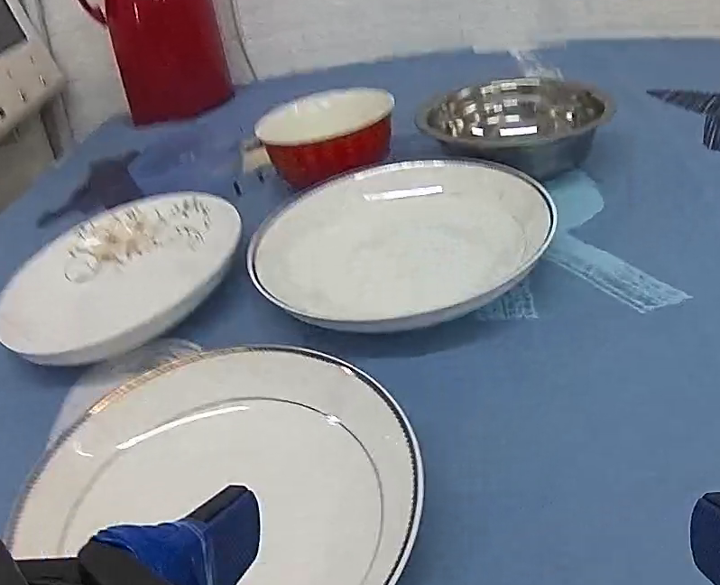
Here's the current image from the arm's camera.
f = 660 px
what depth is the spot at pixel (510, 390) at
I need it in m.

0.299 metres.

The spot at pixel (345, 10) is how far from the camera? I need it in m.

0.818 metres.

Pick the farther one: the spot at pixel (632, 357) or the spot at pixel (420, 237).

The spot at pixel (420, 237).

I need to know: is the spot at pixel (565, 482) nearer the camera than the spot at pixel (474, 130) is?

Yes.

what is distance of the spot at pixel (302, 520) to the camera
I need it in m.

0.251 metres.

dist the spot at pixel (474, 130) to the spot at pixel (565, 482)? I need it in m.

0.333 metres.

